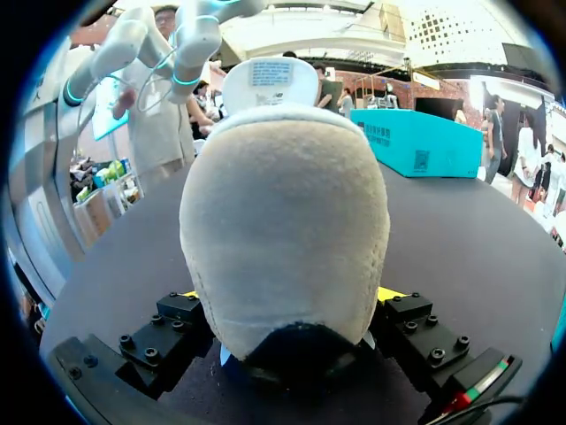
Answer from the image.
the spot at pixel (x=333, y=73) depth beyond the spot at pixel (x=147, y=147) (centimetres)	458.0
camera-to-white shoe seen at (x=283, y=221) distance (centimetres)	4.6
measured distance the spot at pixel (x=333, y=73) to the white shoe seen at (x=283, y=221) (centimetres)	755.6
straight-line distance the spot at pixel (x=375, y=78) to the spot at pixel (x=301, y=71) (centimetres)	760.6
